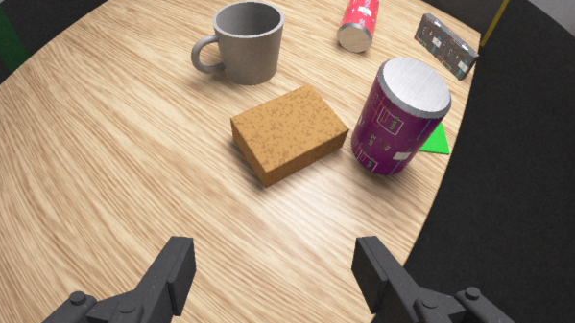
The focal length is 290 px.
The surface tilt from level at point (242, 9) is 86 deg.
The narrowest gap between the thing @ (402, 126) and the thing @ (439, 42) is 7.2 inches.
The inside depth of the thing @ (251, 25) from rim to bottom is 3.0 inches.
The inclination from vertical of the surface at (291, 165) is 1 deg.
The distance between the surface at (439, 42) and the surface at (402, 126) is 11.1 inches.
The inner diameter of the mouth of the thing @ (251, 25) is 3.0 inches.
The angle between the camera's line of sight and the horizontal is 60 deg.
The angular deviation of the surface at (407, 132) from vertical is 0 deg.
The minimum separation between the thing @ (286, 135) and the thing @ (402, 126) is 0.4 inches.
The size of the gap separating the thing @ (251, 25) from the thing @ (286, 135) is 2.1 inches.
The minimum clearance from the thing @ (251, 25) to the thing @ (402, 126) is 4.8 inches.
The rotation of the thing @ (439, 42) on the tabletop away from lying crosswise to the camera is 60 deg.
